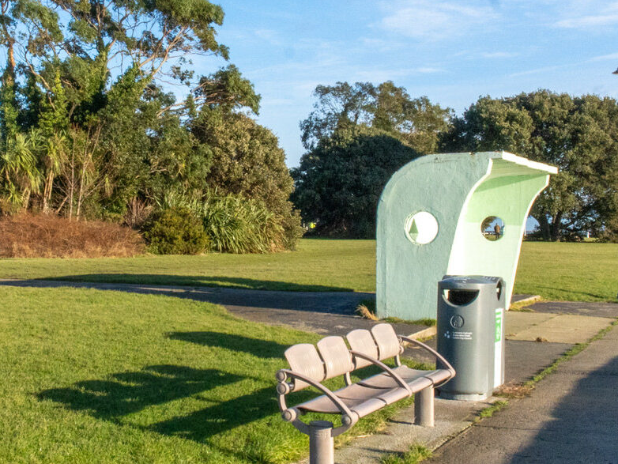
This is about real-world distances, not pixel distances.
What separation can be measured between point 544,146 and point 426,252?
4962cm

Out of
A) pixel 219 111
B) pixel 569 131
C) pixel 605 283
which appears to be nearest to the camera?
pixel 605 283

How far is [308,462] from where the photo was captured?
5.57m

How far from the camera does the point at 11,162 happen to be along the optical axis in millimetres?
31337

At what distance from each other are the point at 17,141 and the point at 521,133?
36305mm

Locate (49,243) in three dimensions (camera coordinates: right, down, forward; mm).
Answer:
(-8710, 434, 29968)

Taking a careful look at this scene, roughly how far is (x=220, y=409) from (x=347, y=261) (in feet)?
75.1

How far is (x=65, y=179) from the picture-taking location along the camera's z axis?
33.6 m

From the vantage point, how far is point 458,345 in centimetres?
732

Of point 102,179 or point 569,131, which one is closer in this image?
point 102,179

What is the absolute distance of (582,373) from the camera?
886cm

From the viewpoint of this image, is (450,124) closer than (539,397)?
No

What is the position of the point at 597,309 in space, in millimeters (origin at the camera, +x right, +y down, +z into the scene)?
(5193, 1386, 15231)

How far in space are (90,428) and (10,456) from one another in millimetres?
746

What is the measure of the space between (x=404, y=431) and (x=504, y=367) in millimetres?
2947

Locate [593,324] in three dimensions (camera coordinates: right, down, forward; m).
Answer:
(4.37, 1.42, 13.03)

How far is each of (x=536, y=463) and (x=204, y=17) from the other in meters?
36.7

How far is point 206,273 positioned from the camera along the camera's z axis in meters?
22.6

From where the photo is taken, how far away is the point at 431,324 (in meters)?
11.7

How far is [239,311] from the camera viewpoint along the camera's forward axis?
13339 mm

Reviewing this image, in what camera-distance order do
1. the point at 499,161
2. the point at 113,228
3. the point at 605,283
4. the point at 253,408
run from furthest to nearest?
the point at 113,228, the point at 605,283, the point at 499,161, the point at 253,408

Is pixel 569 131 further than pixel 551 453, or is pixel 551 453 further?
pixel 569 131

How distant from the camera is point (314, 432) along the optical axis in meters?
4.99
